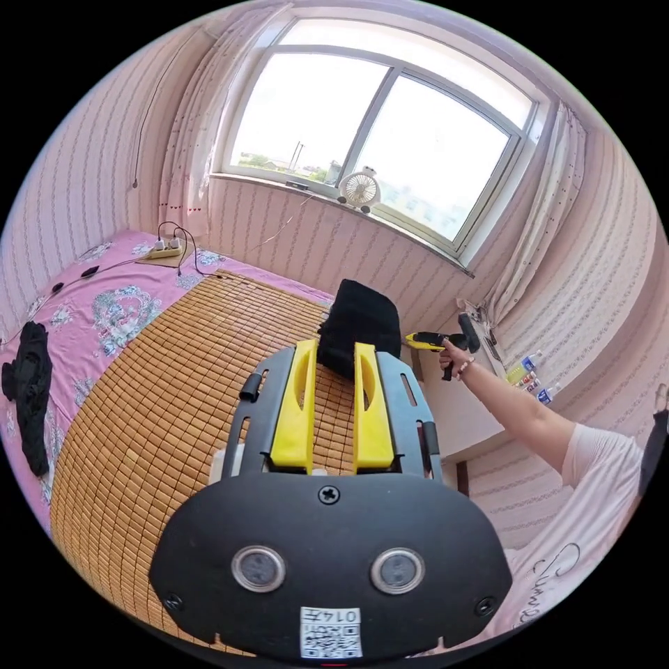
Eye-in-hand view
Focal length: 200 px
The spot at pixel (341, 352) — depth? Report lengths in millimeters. ~646 millimeters
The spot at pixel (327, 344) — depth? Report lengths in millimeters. ~655 millimeters
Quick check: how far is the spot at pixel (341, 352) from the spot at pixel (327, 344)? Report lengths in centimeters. ~5.4 centimeters
